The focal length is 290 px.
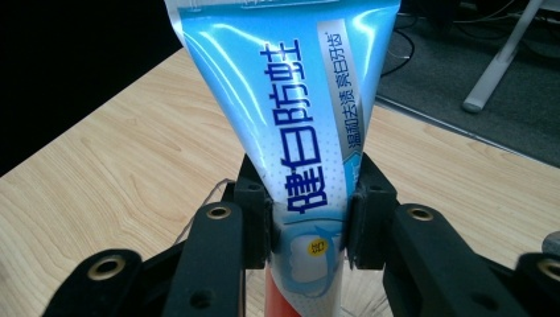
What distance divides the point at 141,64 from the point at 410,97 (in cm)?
104.5

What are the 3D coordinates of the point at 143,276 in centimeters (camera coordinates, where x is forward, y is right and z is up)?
(6.0, -2.9, -2.5)

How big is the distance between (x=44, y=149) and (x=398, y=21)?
67.57 inches

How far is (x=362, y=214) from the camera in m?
0.078

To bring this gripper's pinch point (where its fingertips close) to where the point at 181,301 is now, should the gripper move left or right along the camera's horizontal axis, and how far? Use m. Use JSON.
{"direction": "left", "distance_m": 0.025}

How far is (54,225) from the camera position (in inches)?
11.93

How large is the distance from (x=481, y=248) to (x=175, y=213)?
279 millimetres

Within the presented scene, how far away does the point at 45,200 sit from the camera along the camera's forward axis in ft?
1.070

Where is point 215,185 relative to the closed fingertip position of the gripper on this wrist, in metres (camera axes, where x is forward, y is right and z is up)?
(0.194, -0.076, -0.022)

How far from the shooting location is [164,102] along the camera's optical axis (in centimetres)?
40.4

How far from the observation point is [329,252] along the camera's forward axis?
0.084 meters

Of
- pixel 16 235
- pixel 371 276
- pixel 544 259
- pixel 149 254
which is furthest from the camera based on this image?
pixel 16 235

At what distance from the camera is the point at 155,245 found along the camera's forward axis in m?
0.274

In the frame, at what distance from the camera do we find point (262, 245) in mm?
80

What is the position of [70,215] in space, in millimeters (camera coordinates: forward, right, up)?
(308, -226, -62)

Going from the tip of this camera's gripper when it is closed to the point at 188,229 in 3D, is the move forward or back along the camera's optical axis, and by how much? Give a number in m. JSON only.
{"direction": "forward", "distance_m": 0.169}

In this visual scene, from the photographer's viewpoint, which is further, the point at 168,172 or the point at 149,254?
the point at 168,172

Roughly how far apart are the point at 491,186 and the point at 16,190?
516 millimetres

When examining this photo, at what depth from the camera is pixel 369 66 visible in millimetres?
84

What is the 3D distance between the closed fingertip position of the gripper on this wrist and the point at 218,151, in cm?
23.8

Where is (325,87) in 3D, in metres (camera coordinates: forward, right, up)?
(0.081, 0.013, 0.020)

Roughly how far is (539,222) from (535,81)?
1.336 m

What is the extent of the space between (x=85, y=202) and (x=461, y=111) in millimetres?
1277

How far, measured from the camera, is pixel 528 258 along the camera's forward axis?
0.201ft

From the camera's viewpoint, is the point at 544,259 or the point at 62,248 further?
the point at 62,248

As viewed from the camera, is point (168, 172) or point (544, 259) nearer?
point (544, 259)

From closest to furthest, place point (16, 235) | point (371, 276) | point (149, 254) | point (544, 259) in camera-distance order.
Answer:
point (544, 259) < point (371, 276) < point (149, 254) < point (16, 235)
